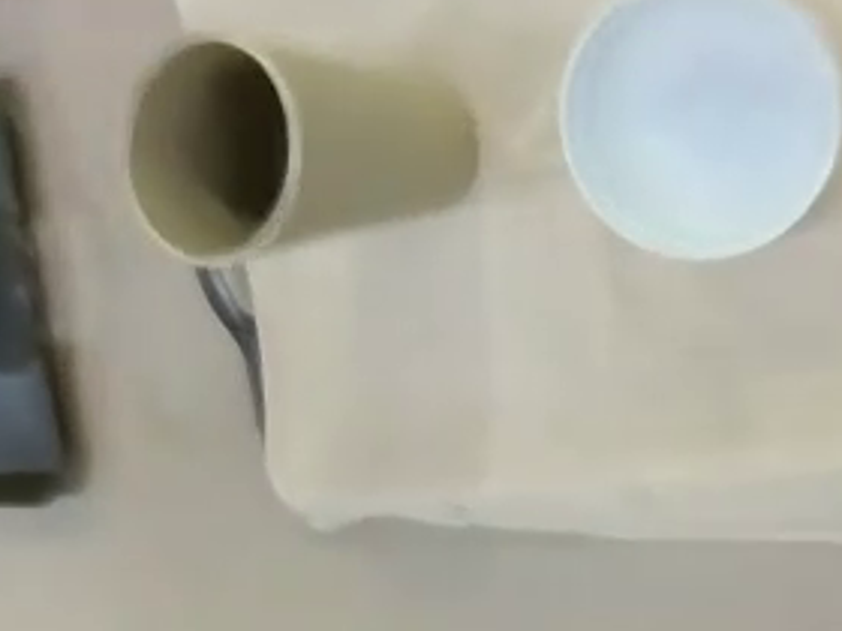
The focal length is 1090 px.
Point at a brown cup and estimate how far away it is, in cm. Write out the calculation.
Pixel: (317, 136)
Opposite edges: (303, 55), (303, 241)
Span in pixels = 241 - 55 = 186 px
Actual span ≈ 6.9 cm
Depth = focal length * actual span / span in pixels = 1090 * 6.9 / 186 = 40.4 cm
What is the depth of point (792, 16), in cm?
39.1
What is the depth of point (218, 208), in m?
0.441
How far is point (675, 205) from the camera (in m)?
0.450
